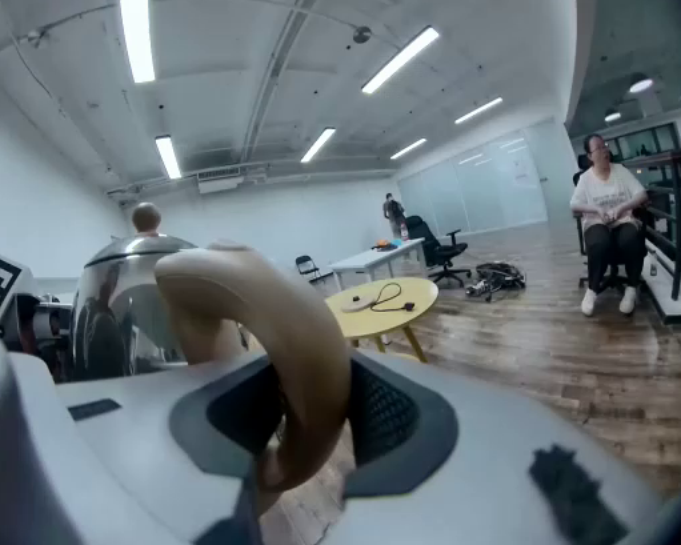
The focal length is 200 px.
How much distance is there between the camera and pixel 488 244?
389.2 centimetres

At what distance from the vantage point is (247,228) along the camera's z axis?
4347 mm

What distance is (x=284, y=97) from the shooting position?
2.672 m

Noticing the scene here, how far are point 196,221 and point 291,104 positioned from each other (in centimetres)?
319.9

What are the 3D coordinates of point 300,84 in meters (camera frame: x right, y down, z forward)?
(-0.597, -3.105, 2.464)

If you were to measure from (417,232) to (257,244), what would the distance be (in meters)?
3.485

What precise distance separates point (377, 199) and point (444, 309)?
528.6 cm

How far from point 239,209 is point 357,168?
3.622m

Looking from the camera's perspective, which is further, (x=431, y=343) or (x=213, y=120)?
(x=213, y=120)

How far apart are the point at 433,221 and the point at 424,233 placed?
399.5 centimetres

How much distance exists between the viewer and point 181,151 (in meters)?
2.671

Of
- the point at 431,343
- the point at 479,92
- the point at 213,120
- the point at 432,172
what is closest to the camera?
the point at 431,343

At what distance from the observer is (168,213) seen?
3.370 m

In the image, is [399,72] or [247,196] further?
[247,196]

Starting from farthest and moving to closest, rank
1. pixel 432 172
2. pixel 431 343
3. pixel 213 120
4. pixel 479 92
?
pixel 432 172, pixel 479 92, pixel 213 120, pixel 431 343

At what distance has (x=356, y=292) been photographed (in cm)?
114.0

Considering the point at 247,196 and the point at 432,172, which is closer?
the point at 247,196

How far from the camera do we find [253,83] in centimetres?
197.8

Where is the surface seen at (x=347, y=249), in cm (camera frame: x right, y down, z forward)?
(19.9, -65.2, 581.5)

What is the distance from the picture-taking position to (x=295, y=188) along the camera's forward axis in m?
4.983

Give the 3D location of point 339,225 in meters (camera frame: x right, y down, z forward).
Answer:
(-0.027, -1.338, 5.682)

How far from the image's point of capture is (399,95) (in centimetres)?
346.9

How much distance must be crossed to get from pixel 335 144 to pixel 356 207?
199.8 cm
